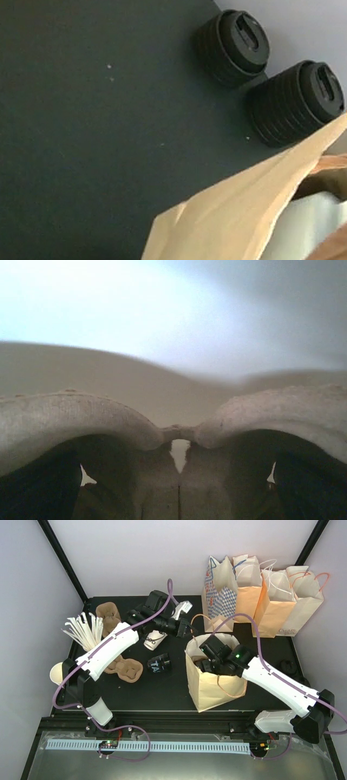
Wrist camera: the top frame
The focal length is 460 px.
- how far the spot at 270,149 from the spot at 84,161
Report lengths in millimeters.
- The distance is about 276 millimeters.
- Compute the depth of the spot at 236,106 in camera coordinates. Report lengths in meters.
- Its depth is about 0.590 meters.
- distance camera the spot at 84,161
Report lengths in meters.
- It's 0.428 meters away.
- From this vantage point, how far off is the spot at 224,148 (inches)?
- About 21.7 inches.
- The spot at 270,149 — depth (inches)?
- That's 23.9 inches.
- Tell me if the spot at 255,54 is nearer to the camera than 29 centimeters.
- no
